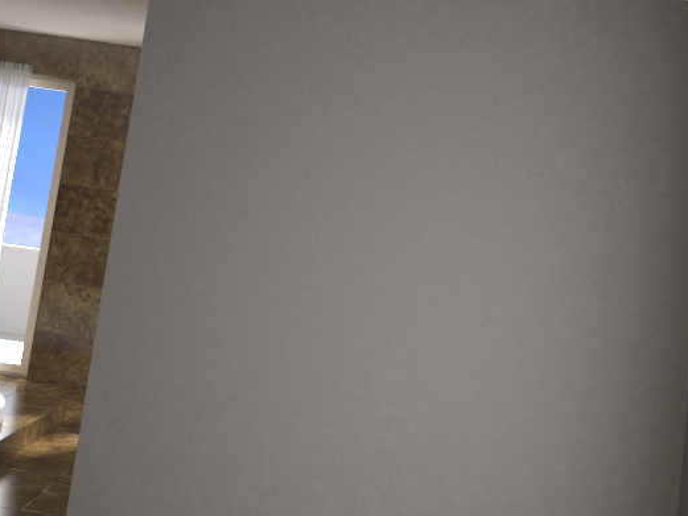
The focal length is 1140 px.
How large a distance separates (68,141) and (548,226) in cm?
485

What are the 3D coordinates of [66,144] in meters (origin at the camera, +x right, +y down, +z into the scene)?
(-2.04, -0.84, 8.41)

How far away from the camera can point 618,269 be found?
455 centimetres

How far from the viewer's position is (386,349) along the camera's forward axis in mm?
4578

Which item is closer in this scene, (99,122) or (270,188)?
(270,188)

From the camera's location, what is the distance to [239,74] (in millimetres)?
4558

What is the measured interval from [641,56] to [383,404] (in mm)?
1723

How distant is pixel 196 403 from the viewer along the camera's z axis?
460cm

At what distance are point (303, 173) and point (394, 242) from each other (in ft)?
1.49

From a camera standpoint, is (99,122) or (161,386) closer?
(161,386)

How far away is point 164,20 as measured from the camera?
455 cm

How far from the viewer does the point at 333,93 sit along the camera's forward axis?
4.55m

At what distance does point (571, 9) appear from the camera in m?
4.52

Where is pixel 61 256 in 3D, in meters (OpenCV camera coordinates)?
(-2.05, -0.02, 8.43)

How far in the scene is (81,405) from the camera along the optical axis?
307 inches

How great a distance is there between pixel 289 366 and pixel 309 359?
3.2 inches

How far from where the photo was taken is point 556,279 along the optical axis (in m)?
4.56

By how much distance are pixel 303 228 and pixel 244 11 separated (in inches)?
35.9

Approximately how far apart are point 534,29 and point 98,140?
4.66 meters

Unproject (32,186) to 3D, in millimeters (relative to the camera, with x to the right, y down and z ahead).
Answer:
(-6251, -1447, 23077)

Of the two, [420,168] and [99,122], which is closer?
[420,168]
